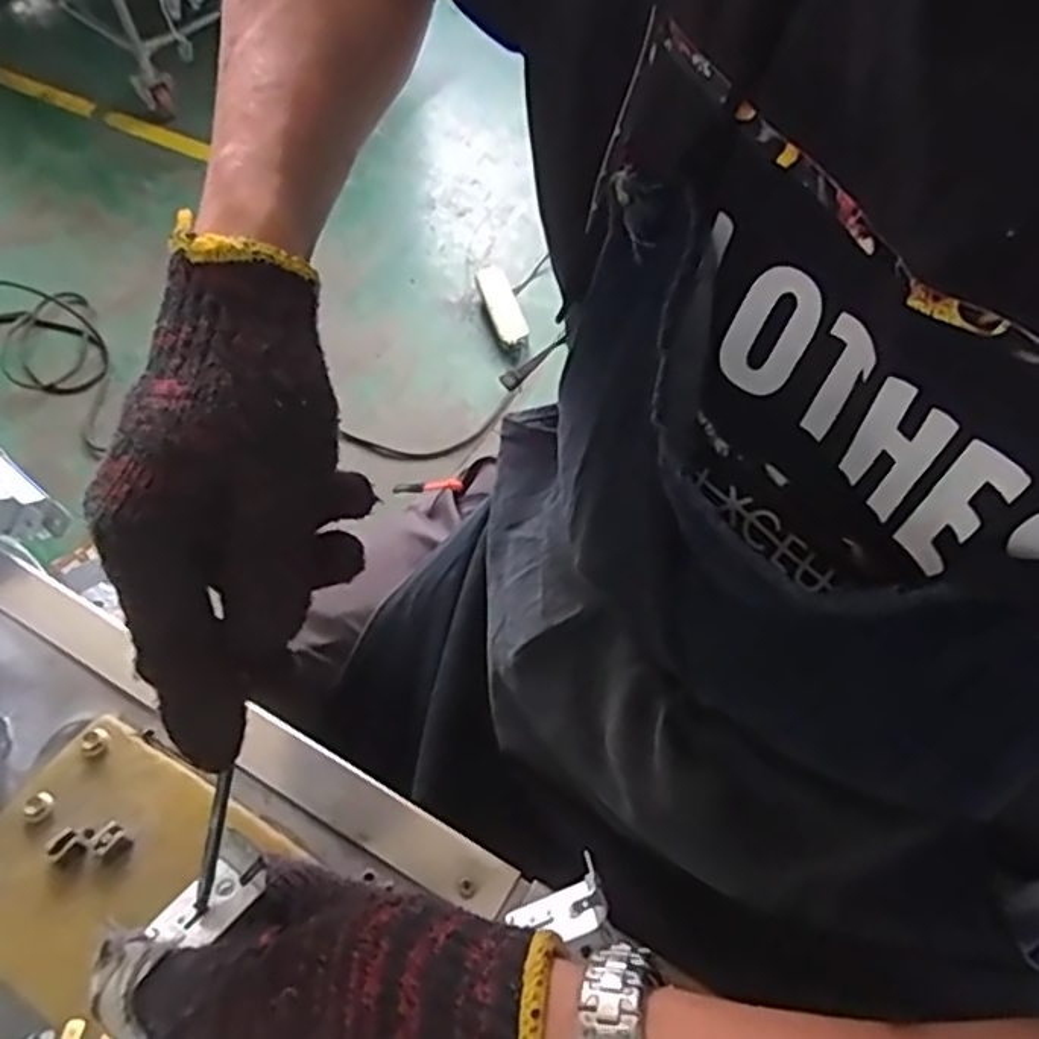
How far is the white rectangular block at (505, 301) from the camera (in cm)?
152.6
